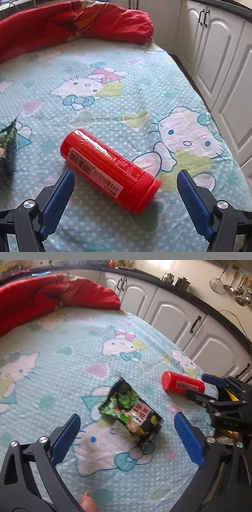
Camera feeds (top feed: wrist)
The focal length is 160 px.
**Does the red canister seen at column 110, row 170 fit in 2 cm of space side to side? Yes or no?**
no

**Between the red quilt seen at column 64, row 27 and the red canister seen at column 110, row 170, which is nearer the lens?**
the red canister

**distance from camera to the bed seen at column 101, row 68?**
27 cm

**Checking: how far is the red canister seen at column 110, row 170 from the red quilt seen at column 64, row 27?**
41 cm

